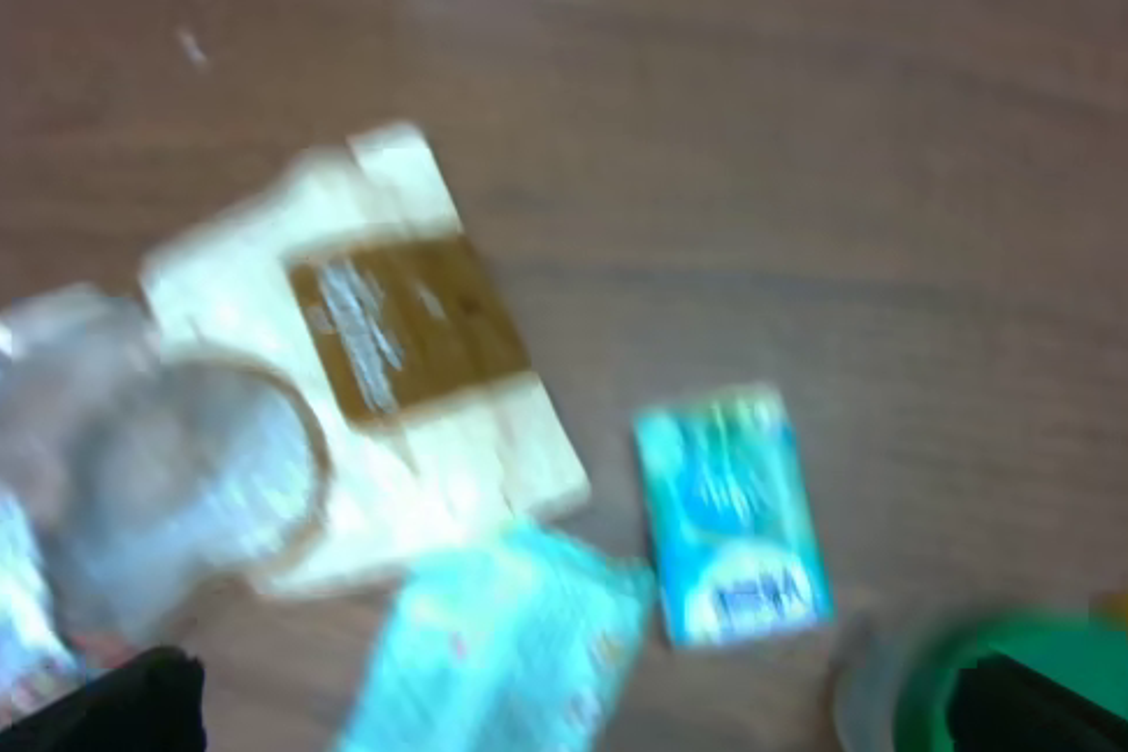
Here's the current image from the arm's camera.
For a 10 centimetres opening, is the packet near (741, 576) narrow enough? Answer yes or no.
yes
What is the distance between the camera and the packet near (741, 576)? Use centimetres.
23.4
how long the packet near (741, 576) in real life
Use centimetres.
7.6
